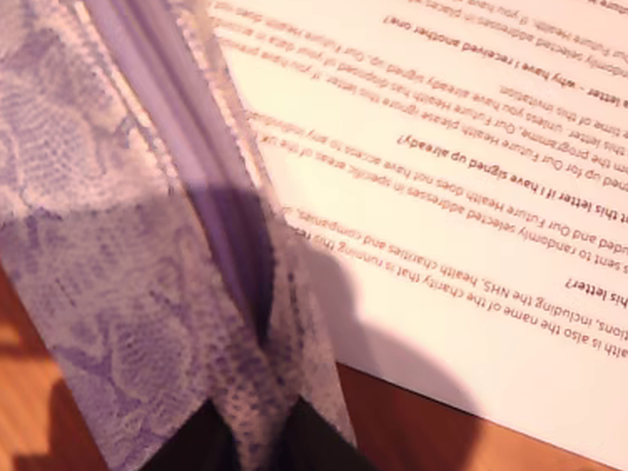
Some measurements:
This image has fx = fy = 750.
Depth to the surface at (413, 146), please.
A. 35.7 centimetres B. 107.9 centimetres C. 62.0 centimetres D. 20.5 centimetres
D. 20.5 centimetres
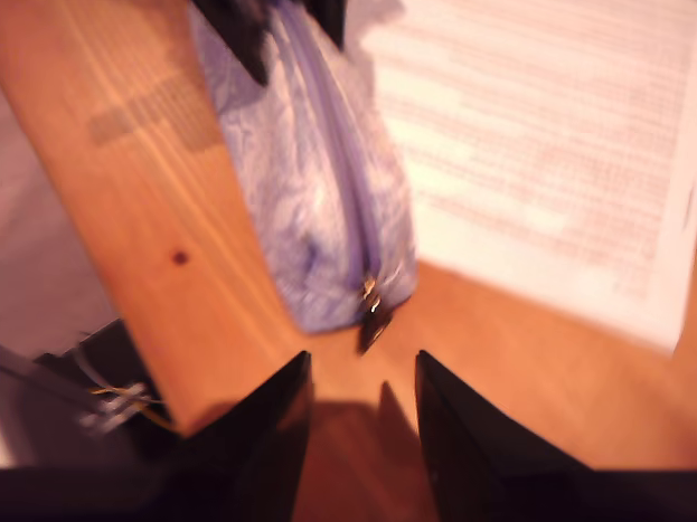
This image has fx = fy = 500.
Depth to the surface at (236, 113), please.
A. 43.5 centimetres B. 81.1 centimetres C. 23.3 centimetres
C. 23.3 centimetres
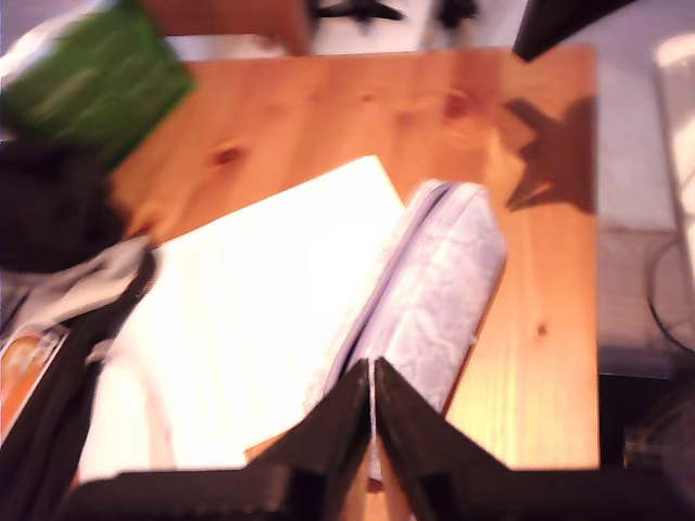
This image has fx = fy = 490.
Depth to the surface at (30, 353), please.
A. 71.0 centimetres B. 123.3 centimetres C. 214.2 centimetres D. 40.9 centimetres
D. 40.9 centimetres
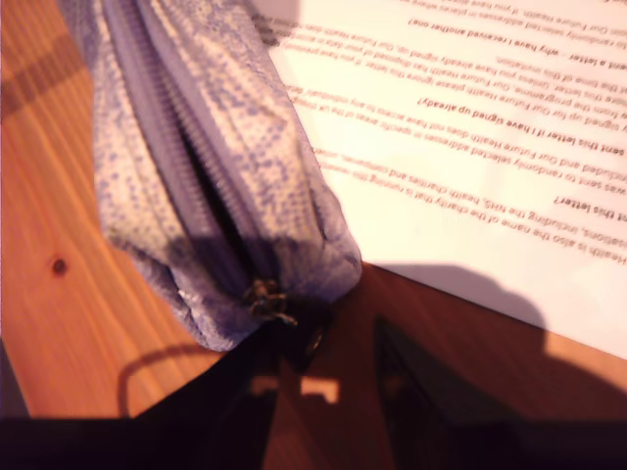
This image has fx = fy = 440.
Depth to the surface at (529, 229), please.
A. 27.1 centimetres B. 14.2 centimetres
B. 14.2 centimetres
